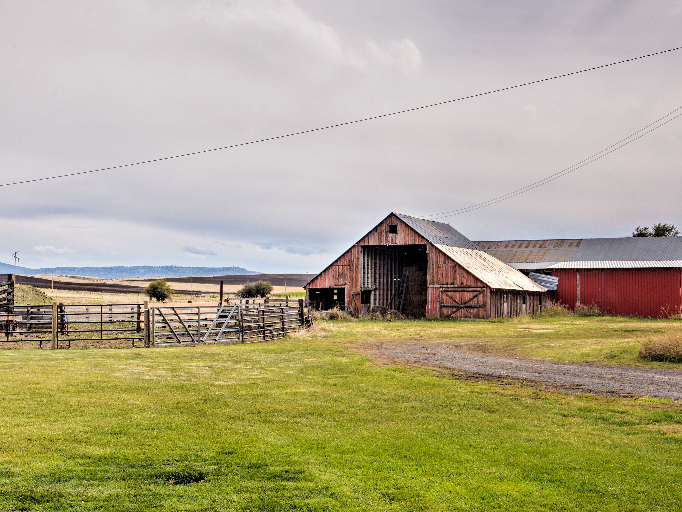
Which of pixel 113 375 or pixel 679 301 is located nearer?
pixel 113 375

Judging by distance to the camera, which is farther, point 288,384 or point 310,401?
point 288,384

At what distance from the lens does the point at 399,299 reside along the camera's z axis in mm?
48866

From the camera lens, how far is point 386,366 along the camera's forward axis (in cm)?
1671

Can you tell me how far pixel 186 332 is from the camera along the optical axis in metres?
24.3

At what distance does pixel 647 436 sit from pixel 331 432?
15.7 feet

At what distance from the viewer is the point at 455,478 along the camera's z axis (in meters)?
6.63

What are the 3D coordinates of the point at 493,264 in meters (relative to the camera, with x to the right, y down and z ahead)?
(13.59, 0.78, 50.27)

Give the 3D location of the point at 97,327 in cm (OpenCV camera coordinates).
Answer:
(-1368, 401, 3192)

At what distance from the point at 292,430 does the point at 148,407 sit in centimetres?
314

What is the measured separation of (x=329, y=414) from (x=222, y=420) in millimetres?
1838

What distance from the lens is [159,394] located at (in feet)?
38.5

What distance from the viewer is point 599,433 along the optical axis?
8741 mm

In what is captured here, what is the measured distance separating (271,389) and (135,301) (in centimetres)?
6512

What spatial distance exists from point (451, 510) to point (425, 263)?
146 feet

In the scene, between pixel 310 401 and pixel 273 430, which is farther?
pixel 310 401

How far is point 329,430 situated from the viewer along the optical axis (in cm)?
888

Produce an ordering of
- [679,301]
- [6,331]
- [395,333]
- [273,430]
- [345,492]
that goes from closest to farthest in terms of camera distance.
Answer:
[345,492] → [273,430] → [6,331] → [395,333] → [679,301]

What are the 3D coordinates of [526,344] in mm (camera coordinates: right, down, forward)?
(7664, 3659, 23329)

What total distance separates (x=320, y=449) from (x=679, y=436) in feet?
17.7

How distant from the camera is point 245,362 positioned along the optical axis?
17.1 meters

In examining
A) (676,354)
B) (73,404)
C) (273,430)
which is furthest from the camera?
(676,354)

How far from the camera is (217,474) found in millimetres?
6722
